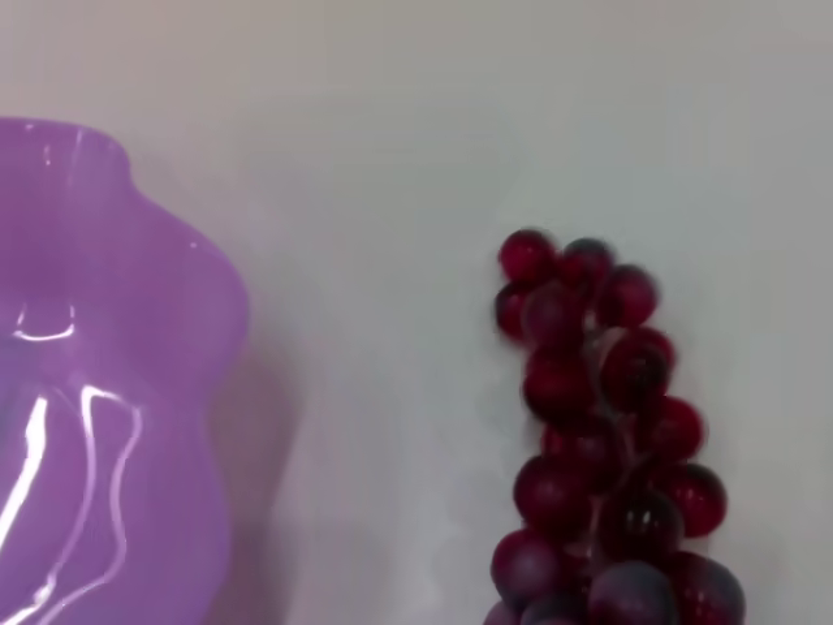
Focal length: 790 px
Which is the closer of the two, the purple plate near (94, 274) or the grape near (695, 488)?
the grape

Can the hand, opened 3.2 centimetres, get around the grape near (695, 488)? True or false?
true

